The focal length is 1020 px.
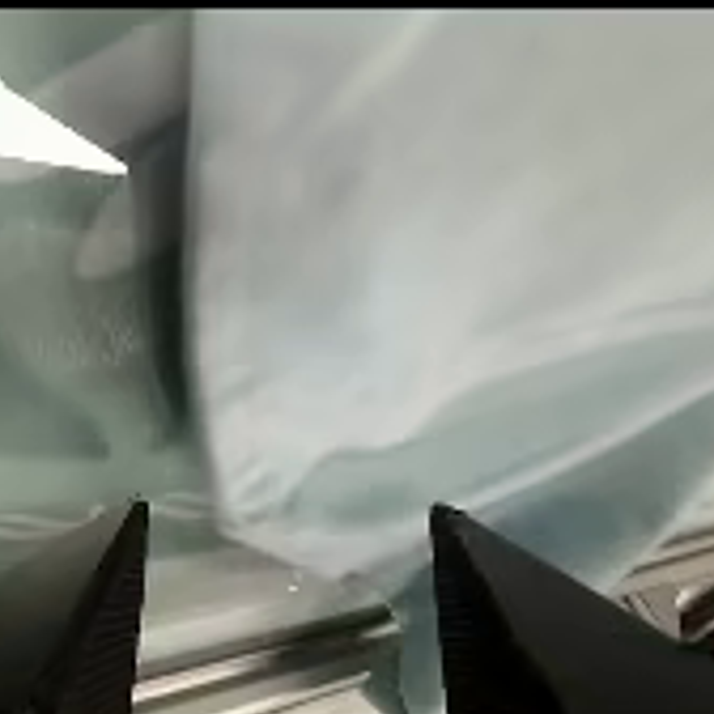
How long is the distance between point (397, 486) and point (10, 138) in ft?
0.499

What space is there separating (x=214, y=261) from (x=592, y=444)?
0.172 metres

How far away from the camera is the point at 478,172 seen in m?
0.169

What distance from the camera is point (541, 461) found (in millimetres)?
284

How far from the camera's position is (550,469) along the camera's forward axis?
29.3cm

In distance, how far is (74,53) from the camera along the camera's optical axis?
11.4cm

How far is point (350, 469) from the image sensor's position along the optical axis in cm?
23.0

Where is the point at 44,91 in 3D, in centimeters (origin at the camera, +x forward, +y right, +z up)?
(11.6, -3.6, 3.0)

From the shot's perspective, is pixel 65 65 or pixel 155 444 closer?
pixel 65 65

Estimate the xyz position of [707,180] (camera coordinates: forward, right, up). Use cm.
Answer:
(21.0, 7.0, 3.5)

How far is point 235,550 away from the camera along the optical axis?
233 millimetres

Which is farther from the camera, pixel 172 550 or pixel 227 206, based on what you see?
pixel 172 550

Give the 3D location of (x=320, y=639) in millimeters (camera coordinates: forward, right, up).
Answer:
(310, -11, -87)

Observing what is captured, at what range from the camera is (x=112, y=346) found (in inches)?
6.13

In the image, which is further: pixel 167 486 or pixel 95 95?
pixel 167 486

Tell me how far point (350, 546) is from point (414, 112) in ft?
0.467

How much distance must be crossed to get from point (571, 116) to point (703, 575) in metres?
0.368

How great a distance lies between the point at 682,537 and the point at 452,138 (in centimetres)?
30.6

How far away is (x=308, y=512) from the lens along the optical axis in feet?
0.774

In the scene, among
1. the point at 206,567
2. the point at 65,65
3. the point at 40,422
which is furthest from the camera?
the point at 206,567

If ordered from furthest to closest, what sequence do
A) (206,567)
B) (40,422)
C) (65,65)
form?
(206,567) > (40,422) > (65,65)

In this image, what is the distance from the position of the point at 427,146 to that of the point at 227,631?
0.158m

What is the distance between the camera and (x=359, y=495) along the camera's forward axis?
0.796 ft
